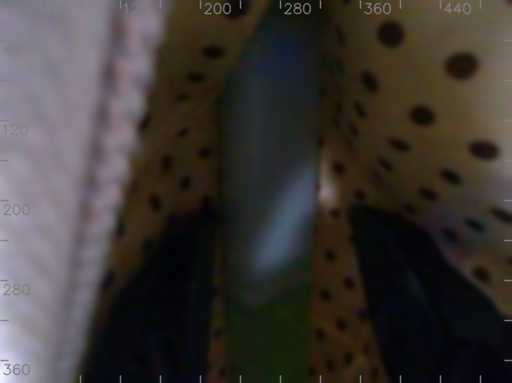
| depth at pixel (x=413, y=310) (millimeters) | 70 |
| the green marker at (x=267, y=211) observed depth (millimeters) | 99 |
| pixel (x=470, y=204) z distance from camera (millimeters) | 76 |
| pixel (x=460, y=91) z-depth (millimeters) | 61 |
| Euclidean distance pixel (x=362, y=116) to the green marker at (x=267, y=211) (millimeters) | 34 |
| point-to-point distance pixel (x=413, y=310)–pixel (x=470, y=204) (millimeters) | 24 |
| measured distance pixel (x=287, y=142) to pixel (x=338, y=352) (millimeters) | 73 |
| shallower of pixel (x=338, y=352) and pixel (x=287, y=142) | pixel (x=287, y=142) |
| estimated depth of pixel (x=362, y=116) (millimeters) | 81 |
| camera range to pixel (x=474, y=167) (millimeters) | 69 |
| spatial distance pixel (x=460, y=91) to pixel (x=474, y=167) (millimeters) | 16 |
